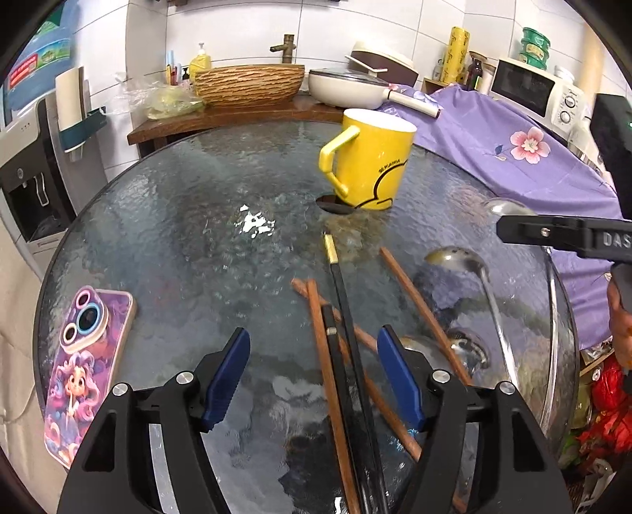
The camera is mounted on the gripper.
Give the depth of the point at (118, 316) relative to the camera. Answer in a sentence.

The camera sees the point at (118, 316) at a depth of 14.1 centimeters.

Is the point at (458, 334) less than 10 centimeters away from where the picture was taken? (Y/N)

N

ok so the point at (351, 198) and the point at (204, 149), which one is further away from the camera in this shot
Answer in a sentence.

Between the point at (351, 198) and the point at (204, 149), the object deeper in the scene is the point at (204, 149).

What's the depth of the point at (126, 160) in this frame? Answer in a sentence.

The estimated depth of the point at (126, 160) from the camera is 59.9 centimeters.

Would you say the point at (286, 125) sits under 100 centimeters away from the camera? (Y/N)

Y

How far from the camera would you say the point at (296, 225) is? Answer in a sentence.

The range from the camera to the point at (296, 225) is 24.7 centimeters.

